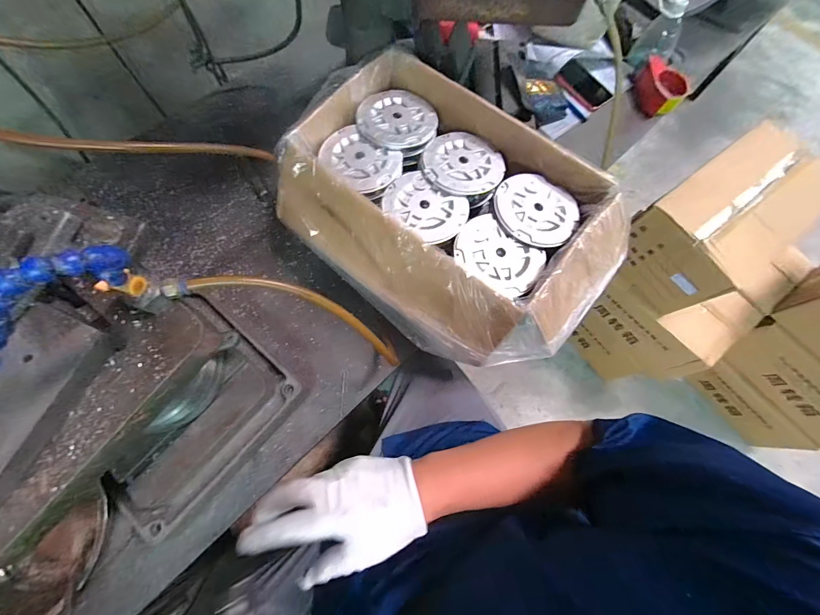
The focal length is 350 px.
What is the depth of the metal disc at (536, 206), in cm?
55.8
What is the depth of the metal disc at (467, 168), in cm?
58.5
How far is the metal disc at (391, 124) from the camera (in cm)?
60.9
